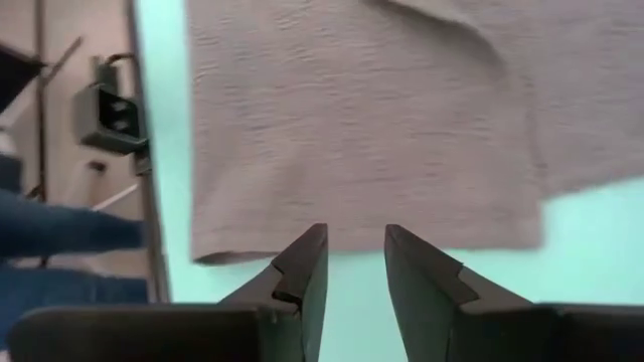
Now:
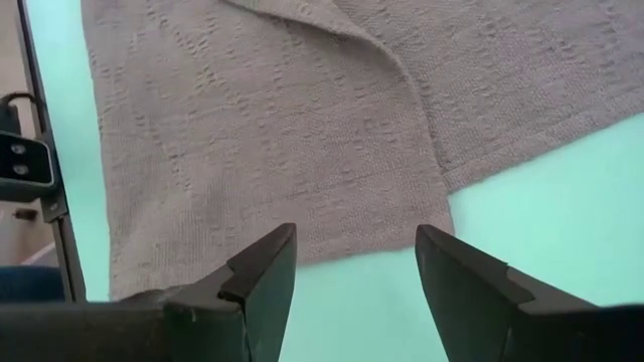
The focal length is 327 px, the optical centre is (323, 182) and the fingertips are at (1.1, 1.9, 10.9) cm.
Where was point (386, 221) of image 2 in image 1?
[468, 219]
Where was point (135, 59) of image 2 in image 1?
[229, 30]
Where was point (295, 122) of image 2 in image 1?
[383, 107]
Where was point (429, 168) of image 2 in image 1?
[522, 170]
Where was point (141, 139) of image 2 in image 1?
[229, 108]
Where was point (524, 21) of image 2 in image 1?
out of view
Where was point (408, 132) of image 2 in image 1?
[503, 130]
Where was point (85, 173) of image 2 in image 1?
[173, 134]
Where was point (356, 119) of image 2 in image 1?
[449, 110]
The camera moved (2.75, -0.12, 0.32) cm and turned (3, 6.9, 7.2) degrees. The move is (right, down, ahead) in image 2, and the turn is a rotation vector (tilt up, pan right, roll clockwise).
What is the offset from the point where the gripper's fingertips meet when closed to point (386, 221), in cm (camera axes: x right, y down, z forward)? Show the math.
In image 1: (468, 219)
Lens distortion: small
With the camera's turn undone = (468, 219) rotated by (-3, -6.9, -7.2) degrees = (428, 219)
Shift in x = 428 - 386 = 42 px
Pixels from centre = 428 - 323 = 105 px
Depth = (focal length * move right - pixels from centre * move ahead) / shift = (327 * 2.75 - 105 * 0.32) / 42 = (899.25 - 33.6) / 42 = 865.65 / 42 = 20.6 cm
Right of the camera = (x - centre x) * depth / focal length = (386 - 323) * 20.6 / 327 = 4.0 cm
Down from the camera = (y - centre y) * depth / focal length = (221 - 182) * 20.6 / 327 = 2.5 cm
From the fingertips = (right, down, depth) - fingertips = (4.0, 2.5, 20.6) - (1.1, 1.9, 10.9) = (2.9, 0.6, 9.7) cm
Would the fingertips close on that exact spot? no
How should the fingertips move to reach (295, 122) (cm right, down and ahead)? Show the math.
In image 1: (383, 107)
Lens distortion: small
With the camera's turn undone = (383, 107) rotated by (-3, -6.9, -7.2) degrees = (334, 121)
Shift in x = 334 - 295 = 39 px
Pixels from centre = 334 - 323 = 11 px
Depth = (focal length * move right - pixels from centre * move ahead) / shift = (327 * 2.75 - 11 * 0.32) / 39 = (899.25 - 3.52) / 39 = 895.73 / 39 = 23.0 cm
Right of the camera = (x - centre x) * depth / focal length = (295 - 323) * 23.0 / 327 = -2.0 cm
Down from the camera = (y - centre y) * depth / focal length = (122 - 182) * 23.0 / 327 = -4.2 cm
From the fingertips = (right, down, depth) - fingertips = (-2.0, -4.2, 23.0) - (1.1, 1.9, 10.9) = (-3.1, -6.1, 12.1) cm
Would the fingertips close on that exact spot? no
